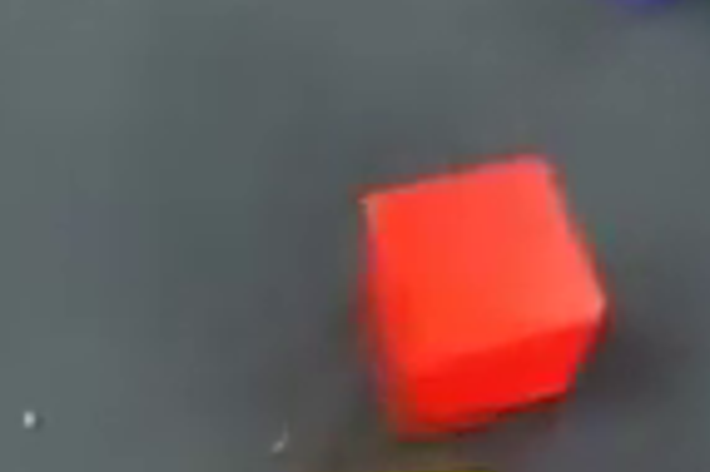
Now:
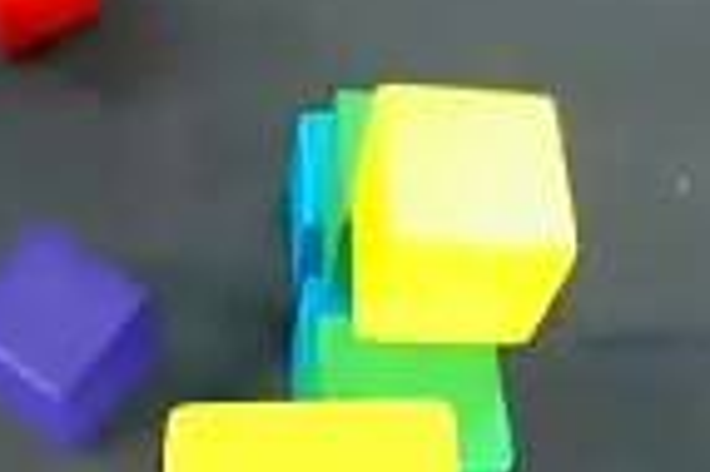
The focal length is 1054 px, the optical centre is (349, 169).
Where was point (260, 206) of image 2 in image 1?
out of view
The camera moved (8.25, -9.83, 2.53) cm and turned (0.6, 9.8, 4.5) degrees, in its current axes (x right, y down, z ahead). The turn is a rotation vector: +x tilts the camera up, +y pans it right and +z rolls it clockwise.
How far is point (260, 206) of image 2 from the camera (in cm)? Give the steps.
Match in image 1: out of view, so can't triangulate
Depth: about 25.8 cm
